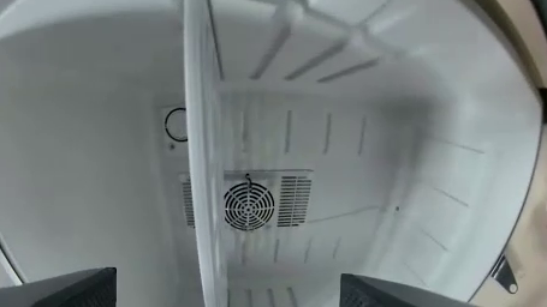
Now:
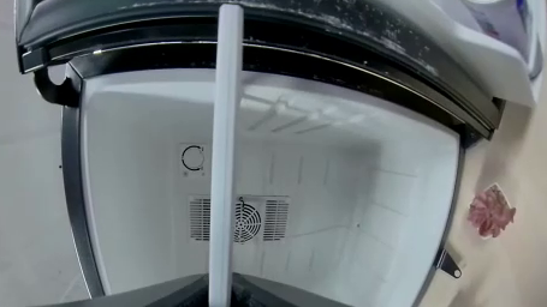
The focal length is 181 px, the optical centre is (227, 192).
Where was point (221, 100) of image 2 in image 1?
moved
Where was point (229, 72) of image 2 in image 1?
moved
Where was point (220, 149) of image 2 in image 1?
moved
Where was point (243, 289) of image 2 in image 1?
on the gripper
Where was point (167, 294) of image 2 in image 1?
on the gripper
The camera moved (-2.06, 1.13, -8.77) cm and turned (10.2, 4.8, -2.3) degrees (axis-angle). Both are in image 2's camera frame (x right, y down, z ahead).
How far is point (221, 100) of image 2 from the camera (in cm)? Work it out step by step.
In image 1: it moved, so can't triangulate
Depth: about 6.9 cm
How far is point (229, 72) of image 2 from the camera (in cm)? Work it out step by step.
In image 1: it moved, so can't triangulate
Depth: about 6.7 cm
